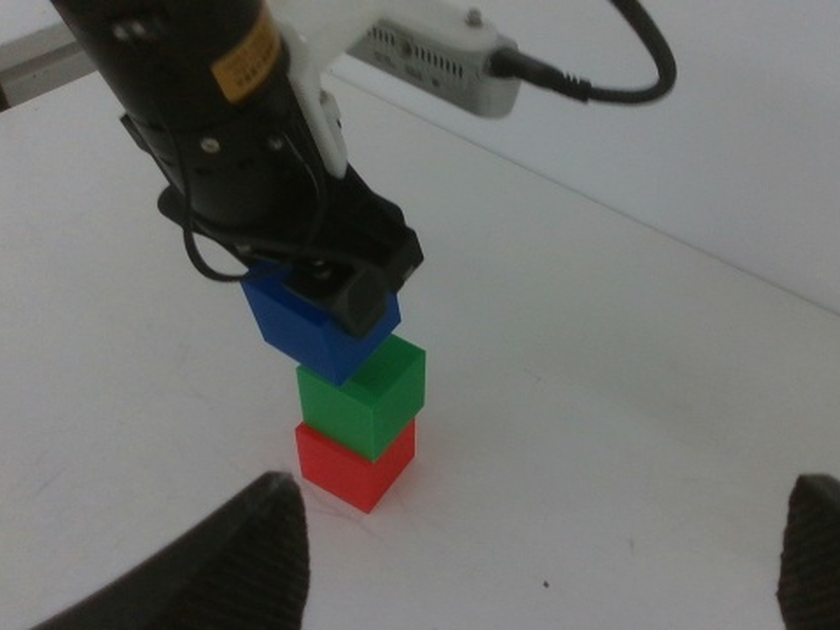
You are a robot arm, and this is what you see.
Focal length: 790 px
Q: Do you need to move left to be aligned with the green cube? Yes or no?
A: Yes.
